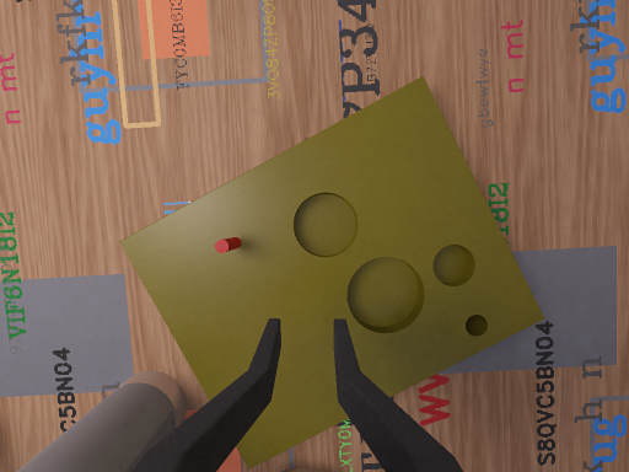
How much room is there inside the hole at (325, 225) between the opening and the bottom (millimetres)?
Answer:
9 millimetres
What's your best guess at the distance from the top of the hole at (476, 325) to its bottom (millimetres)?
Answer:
15 millimetres
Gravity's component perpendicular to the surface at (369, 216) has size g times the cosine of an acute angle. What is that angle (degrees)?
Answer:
0°
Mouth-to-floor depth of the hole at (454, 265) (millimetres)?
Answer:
10 millimetres
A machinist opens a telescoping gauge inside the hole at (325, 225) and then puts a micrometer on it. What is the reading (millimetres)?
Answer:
41 millimetres
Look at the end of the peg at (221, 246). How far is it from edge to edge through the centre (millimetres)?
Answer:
7 millimetres
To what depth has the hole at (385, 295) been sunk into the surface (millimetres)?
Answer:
11 millimetres
